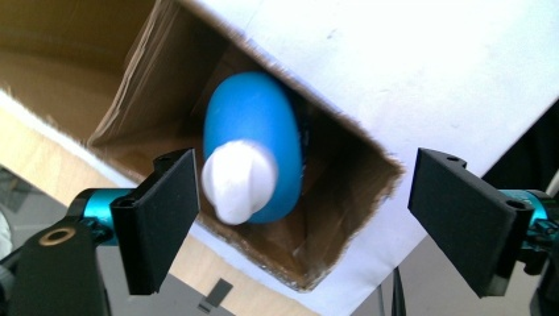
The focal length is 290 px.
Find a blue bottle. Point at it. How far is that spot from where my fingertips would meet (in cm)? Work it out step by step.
Where the fingertips would meet: at (304, 177), depth ≈ 11.4 cm
Blue bottle: at (255, 154), depth ≈ 12.3 cm
Forward = object depth - fingertip depth = 12.3 - 11.4 = 0.9 cm
Right of the fingertips ≈ -2.0 cm
Down from the fingertips ≈ -0.9 cm
Distance = sqrt(forward^2 + right^2 + down^2) = sqrt(0.9^2 + (-2.0)^2 + (-0.9)^2) = 2.4 cm
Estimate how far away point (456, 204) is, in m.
0.081
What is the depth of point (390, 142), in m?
0.310
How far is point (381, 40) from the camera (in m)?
0.286
